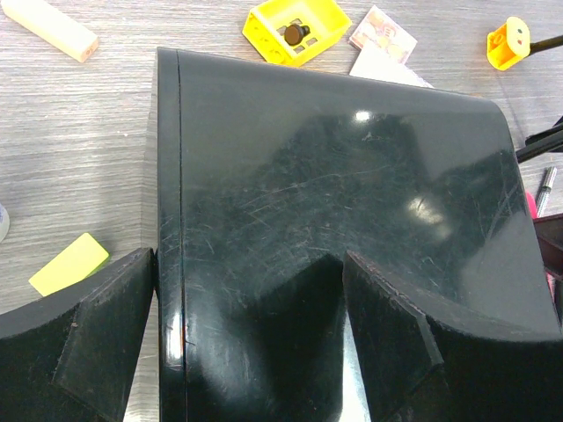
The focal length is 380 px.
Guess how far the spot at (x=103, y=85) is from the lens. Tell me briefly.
12.8 inches, roughly.

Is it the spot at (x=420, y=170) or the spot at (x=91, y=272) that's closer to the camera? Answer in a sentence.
The spot at (x=420, y=170) is closer.

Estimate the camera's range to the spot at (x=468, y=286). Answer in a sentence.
The spot at (x=468, y=286) sits about 6.7 inches away.

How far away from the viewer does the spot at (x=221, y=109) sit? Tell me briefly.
5.8 inches from the camera.

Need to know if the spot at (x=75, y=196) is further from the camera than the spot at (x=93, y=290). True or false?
true

